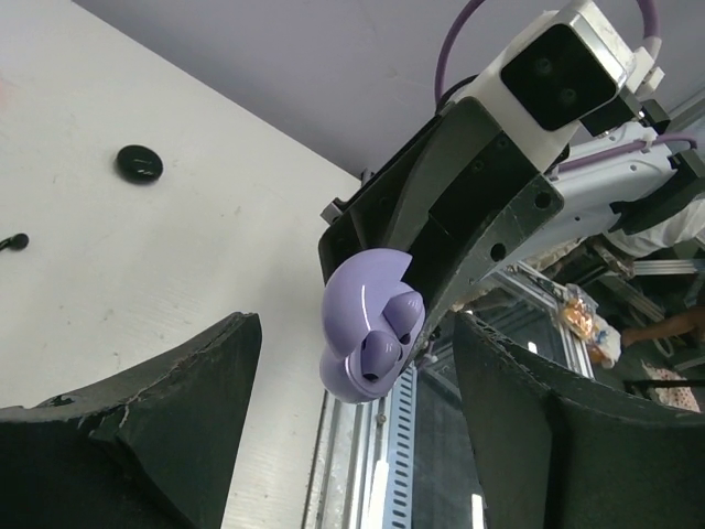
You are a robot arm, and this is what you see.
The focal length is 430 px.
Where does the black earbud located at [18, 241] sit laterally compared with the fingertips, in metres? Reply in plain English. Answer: To line the gripper up with the black earbud located at [18, 241], it needs to move 0.300 m left.
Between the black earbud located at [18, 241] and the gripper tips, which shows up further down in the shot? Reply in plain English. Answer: In the shot, the gripper tips appear further down.
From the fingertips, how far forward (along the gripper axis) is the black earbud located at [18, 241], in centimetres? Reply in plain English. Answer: The forward distance from the fingertips along the gripper's pointing direction to the black earbud located at [18, 241] is 17.6 cm.
